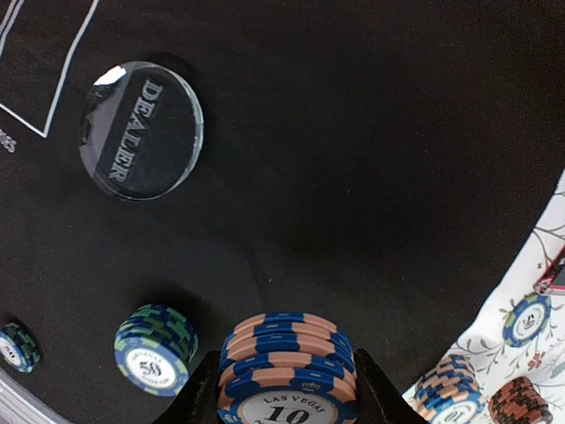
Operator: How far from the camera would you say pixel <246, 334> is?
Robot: The depth is 72 millimetres.
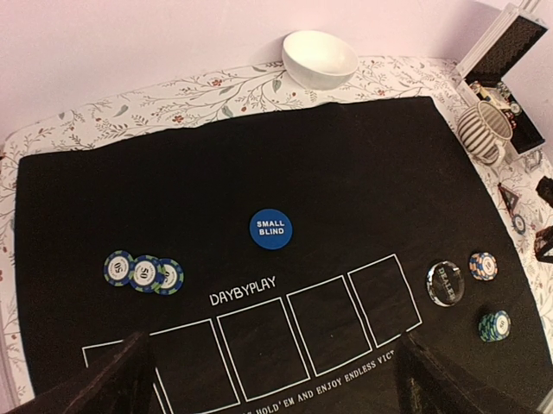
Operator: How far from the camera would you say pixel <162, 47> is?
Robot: The depth is 356 millimetres.
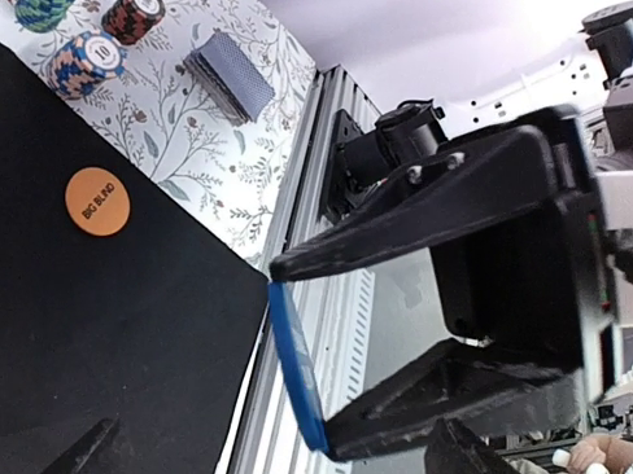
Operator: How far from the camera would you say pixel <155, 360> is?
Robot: The depth is 272 millimetres.
